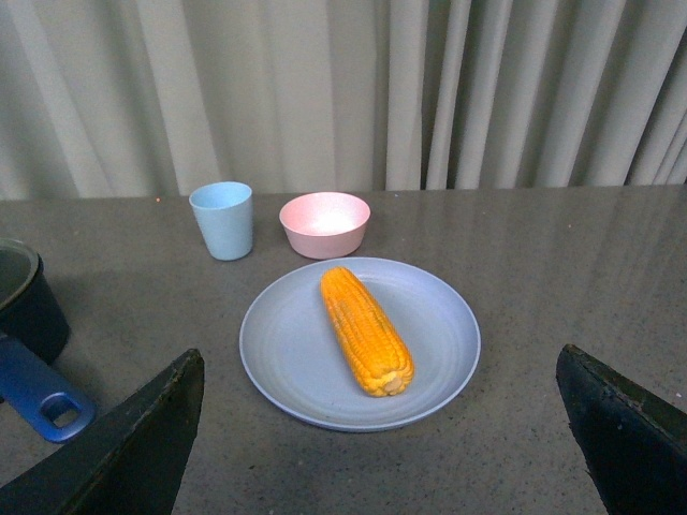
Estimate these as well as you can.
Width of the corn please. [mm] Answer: 50 millimeters
